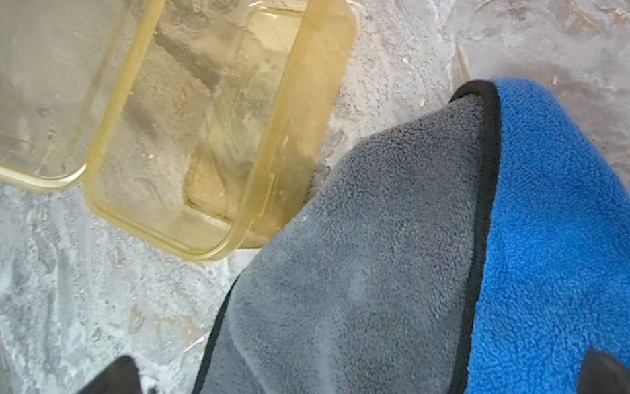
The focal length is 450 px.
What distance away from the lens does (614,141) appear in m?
0.204

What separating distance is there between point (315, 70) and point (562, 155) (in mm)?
139

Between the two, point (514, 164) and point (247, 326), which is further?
point (247, 326)

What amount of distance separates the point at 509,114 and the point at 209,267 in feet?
0.672

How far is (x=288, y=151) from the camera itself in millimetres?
258

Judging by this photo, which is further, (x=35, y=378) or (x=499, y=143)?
(x=35, y=378)

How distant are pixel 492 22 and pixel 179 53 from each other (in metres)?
0.234

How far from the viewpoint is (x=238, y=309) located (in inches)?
10.04

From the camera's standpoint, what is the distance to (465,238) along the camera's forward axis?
187 mm

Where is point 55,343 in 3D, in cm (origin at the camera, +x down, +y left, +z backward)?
(9.1, 17.8, -35.7)

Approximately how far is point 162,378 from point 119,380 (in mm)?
228

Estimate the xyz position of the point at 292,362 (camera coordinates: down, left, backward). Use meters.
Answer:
(0.072, 0.009, -0.235)

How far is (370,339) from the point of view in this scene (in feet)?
0.676

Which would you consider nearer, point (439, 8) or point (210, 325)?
point (439, 8)

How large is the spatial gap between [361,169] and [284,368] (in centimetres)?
9.9

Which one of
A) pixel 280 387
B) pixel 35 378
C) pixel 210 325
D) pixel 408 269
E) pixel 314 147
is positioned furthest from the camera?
pixel 35 378

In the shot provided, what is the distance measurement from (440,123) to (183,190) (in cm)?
19.5

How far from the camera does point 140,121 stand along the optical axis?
0.357 metres

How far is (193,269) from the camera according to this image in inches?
12.25

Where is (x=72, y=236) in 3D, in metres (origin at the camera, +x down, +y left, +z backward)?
(0.023, 0.178, -0.368)

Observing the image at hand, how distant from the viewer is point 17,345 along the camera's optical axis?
1.228 feet

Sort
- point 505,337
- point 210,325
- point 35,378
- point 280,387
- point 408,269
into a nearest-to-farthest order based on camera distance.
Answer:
point 505,337 < point 408,269 < point 280,387 < point 210,325 < point 35,378

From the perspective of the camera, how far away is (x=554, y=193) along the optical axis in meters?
0.172
